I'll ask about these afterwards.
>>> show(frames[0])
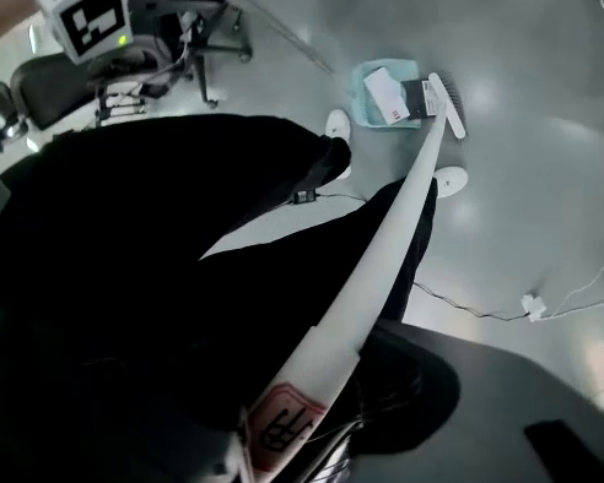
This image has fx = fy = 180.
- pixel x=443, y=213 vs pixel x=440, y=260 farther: pixel x=440, y=260
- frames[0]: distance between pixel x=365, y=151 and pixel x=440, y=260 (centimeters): 59.6
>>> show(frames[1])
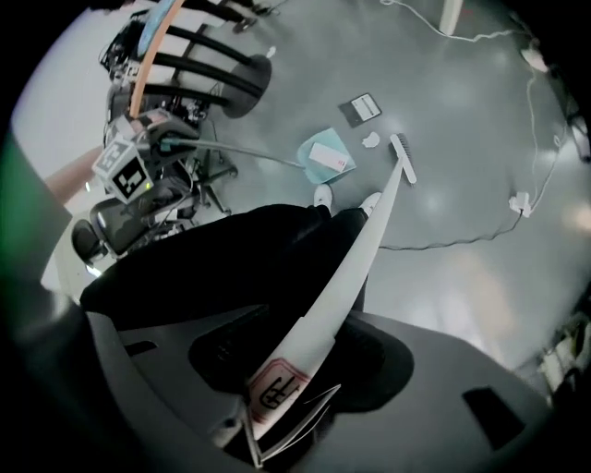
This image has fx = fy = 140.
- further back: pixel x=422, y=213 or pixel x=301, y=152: pixel x=301, y=152
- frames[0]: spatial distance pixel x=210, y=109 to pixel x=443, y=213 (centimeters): 144.2
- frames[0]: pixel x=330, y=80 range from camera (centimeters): 58.2
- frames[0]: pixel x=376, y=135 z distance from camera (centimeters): 62.2
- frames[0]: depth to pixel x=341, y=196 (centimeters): 84.1
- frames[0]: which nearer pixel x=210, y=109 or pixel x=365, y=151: pixel x=365, y=151
